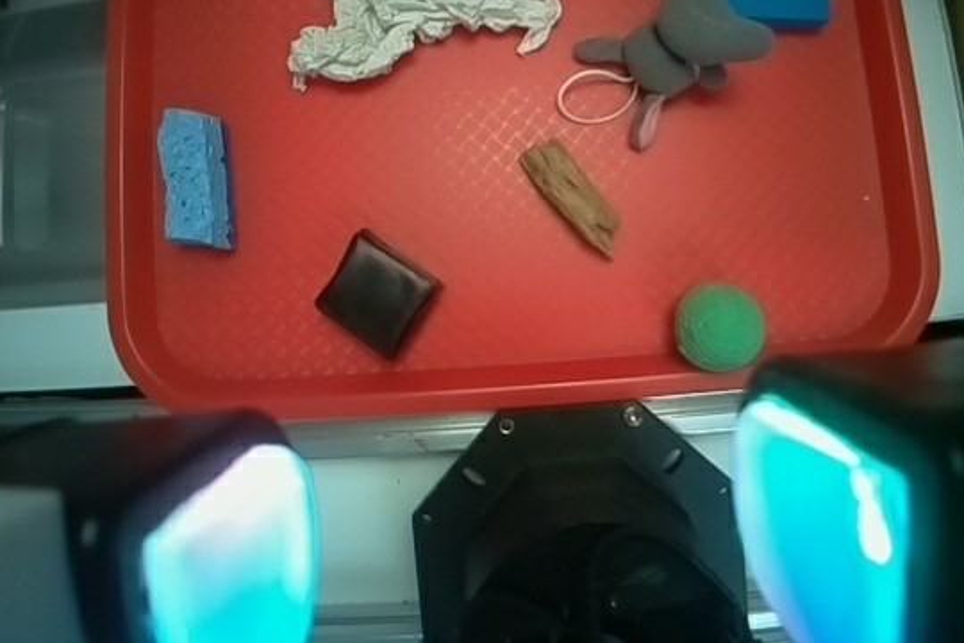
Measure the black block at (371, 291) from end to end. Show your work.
Real span ~ 4.4 cm
Edge pixels: (338, 267), (417, 324)
Span in the image = sqrt((417 - 338)**2 + (324 - 267)**2) = 97 px
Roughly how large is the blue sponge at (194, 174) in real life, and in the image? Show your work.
Real span ~ 6.4 cm
Edge pixels: (189, 111), (200, 244)
Span in the image = sqrt((200 - 189)**2 + (244 - 111)**2) = 133 px
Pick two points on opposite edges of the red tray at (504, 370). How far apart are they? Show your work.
Real span ~ 39.9 cm
Edge pixels: (108, 141), (913, 83)
Span in the image = sqrt((913 - 108)**2 + (141 - 83)**2) = 807 px
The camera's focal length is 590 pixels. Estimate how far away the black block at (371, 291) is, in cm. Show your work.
Distance = focal length * real span / span in the image = 590 * 4.4 / 97 = 26.8 cm
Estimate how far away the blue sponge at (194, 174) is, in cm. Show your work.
Distance = focal length * real span / span in the image = 590 * 6.4 / 133 = 28.4 cm
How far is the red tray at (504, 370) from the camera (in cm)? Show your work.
Distance = focal length * real span / span in the image = 590 * 39.9 / 807 = 29.2 cm
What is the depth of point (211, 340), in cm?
28.2
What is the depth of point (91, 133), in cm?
29.3
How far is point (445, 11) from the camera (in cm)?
28.3
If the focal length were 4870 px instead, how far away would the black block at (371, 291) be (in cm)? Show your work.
Distance = focal length * real span / span in the image = 4870 * 4.4 / 97 = 220.9 cm
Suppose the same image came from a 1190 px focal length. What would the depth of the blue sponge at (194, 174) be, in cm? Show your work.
Distance = focal length * real span / span in the image = 1190 * 6.4 / 133 = 57.3 cm
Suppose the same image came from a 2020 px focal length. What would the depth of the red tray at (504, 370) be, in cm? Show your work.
Distance = focal length * real span / span in the image = 2020 * 39.9 / 807 = 99.9 cm
